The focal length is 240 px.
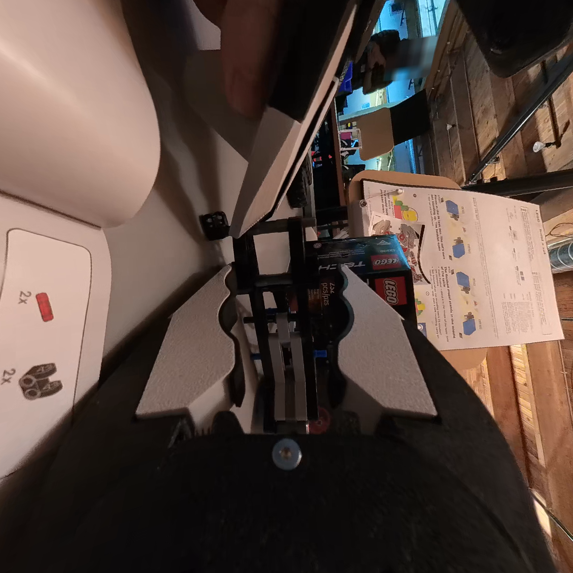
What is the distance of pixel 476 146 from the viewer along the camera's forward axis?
15.035 feet

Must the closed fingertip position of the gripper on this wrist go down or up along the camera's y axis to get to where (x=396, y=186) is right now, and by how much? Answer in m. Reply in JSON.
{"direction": "up", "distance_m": 0.160}

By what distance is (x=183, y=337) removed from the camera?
82 millimetres

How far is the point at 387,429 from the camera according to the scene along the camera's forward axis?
62mm

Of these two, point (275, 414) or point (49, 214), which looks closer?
point (49, 214)

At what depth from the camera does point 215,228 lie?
0.14m

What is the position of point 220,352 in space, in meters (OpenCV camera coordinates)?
(-0.021, 0.021, 0.077)

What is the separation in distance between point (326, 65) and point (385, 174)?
1.285 ft

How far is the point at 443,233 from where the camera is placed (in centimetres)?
42.4

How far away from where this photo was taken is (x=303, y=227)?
0.482 feet

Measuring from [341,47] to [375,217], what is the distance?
304 millimetres

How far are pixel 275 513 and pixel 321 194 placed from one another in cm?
206.2

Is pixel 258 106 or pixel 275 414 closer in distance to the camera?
pixel 258 106

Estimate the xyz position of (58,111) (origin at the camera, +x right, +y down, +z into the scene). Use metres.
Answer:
(-0.052, -0.040, 0.054)

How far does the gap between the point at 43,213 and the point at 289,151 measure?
8.7 cm

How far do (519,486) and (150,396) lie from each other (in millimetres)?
85

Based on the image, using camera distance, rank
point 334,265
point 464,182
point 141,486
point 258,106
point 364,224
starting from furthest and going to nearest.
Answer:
point 464,182 → point 364,224 → point 334,265 → point 258,106 → point 141,486

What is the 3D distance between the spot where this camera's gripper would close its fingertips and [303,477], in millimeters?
118

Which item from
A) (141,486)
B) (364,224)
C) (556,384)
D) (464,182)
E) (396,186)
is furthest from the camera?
(464,182)

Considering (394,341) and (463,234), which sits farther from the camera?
(463,234)

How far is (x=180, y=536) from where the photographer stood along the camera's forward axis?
0.04 m

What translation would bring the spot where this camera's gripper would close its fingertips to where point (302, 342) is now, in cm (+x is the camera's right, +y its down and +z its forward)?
(1.1, 5.3, 1.6)

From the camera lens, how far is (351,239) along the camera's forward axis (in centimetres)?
33.3

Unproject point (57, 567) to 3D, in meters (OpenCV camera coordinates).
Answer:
(-0.035, 0.043, 0.037)

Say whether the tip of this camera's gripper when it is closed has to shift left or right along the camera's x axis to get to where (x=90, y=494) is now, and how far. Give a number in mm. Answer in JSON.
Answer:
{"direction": "left", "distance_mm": 38}

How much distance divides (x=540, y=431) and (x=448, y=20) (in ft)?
22.25

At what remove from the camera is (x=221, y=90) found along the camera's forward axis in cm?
10.7
